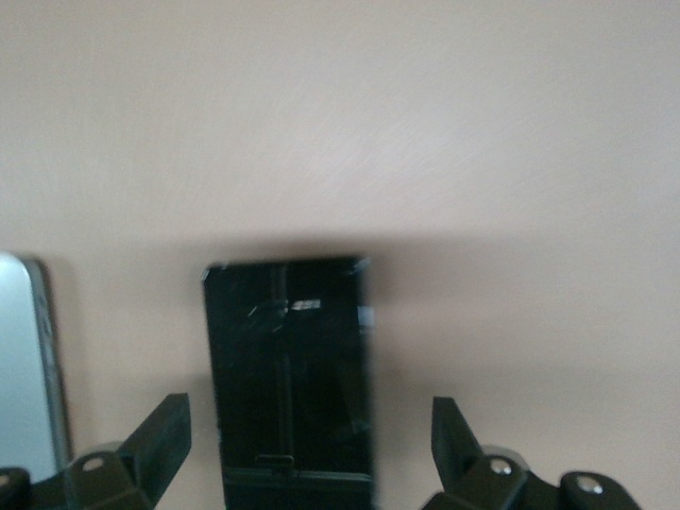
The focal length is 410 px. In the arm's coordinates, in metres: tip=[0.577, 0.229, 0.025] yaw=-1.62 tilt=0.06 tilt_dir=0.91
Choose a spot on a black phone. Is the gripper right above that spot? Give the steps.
Black phone: at (287, 351)
Where the gripper would land: (319, 389)
Error right in the picture ≈ -0.014 m
Error up in the picture ≈ 0.017 m
Picture right, in the arm's axes = (cos(yaw), sin(yaw)) = (cos(-1.62), sin(-1.62)) = (-0.049, -0.999)
Picture up, in the arm's axes = (-sin(yaw), cos(yaw)) = (0.999, -0.049)
Move = error right × picture right + error up × picture up = -0.014 × (-0.049, -0.999) + 0.017 × (0.999, -0.049) = (0.018, 0.013) m
New position = tip + move = (0.577, 0.229) + (0.018, 0.013) = (0.595, 0.242) m
Length of the move = √(0.018² + 0.013²) = 0.022 m
Lined up (within 0.02 m)? 0.022 ≥ 0.02, so no
